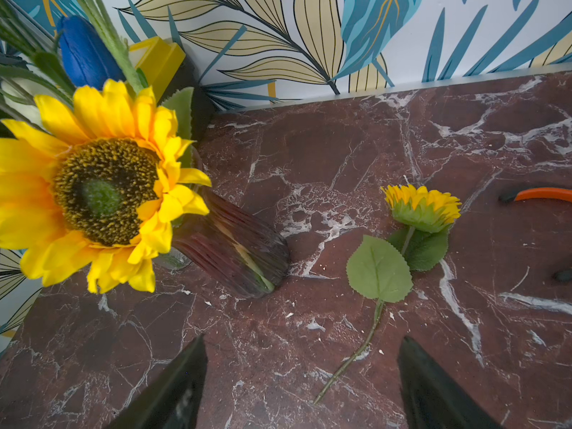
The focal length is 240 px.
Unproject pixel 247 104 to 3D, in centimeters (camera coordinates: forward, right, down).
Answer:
(62.2, -9.8, -26.3)

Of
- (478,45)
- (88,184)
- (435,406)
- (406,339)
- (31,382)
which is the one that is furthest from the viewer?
(31,382)

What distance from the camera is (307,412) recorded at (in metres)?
0.285

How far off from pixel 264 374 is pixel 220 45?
0.571 metres

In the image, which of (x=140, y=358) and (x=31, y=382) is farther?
(x=31, y=382)

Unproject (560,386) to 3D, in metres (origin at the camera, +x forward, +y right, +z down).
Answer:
(0.212, 0.257, 0.150)

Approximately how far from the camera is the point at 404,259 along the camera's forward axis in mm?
296

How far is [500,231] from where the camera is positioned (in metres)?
0.282

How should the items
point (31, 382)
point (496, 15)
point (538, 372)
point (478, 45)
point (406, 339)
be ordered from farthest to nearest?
point (31, 382) > point (478, 45) > point (496, 15) > point (538, 372) > point (406, 339)

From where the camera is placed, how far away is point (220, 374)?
1.130 feet

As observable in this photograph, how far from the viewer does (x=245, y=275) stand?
0.991 feet

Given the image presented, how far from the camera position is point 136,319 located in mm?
444

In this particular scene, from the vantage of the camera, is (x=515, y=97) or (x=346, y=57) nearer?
(x=515, y=97)

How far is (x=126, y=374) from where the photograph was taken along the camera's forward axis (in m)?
0.404

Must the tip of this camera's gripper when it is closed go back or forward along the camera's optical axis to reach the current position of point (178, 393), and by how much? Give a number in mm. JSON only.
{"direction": "back", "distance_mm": 18}

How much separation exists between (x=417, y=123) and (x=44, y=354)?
798 millimetres

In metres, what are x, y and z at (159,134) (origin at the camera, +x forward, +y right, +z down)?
(0.125, -0.063, -0.038)

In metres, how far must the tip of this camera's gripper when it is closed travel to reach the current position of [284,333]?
0.259

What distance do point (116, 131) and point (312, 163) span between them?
34.5 cm

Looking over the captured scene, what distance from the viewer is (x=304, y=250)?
374 mm

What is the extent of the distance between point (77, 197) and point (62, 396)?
50.4 centimetres

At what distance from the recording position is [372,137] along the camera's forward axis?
1.359ft

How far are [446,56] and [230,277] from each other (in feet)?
1.599

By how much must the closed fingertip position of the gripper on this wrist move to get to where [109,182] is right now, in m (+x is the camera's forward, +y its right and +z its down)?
(0.033, -0.096, -0.065)

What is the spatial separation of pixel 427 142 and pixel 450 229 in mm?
141

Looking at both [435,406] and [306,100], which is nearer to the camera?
[435,406]

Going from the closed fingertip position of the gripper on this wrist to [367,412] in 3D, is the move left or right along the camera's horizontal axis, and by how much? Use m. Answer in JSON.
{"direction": "right", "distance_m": 0.084}
